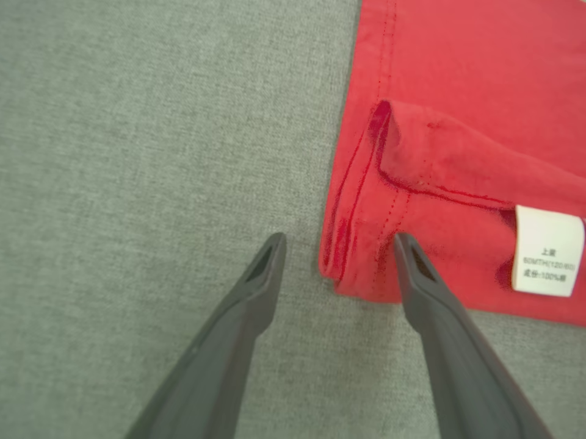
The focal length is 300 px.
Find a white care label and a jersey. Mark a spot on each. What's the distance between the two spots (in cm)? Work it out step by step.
White care label: pixel (550, 230), depth: about 10.1 cm
Jersey: pixel (523, 104), depth: about 13.8 cm
Difference in the image plane: about 6.0 cm
Depth difference = 13.8 - 10.1 = 3.7 cm
Straight-line distance = sqrt(difference in the image plane^2 + depth difference^2) = sqrt(6.0^2 + 3.7^2) = 7.0 cm
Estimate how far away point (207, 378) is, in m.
0.06
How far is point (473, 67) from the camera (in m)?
0.14
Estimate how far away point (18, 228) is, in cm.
8.2
